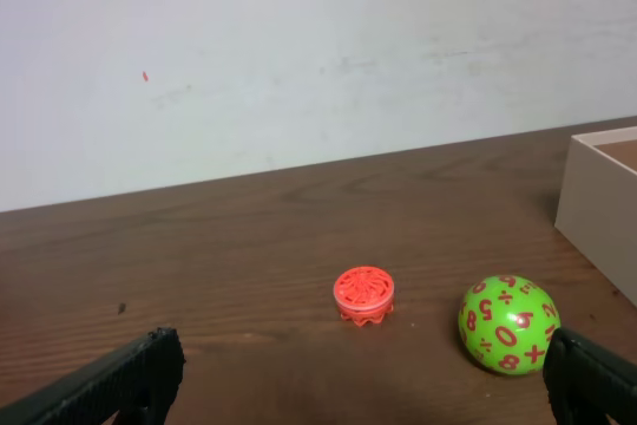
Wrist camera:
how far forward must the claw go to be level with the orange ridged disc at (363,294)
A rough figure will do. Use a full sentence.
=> Along the tool axis, the orange ridged disc at (363,294) sits beyond the tool tip by 18 cm.
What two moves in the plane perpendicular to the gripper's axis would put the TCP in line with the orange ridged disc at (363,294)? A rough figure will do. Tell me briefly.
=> It's 1 cm to the right and 13 cm down.
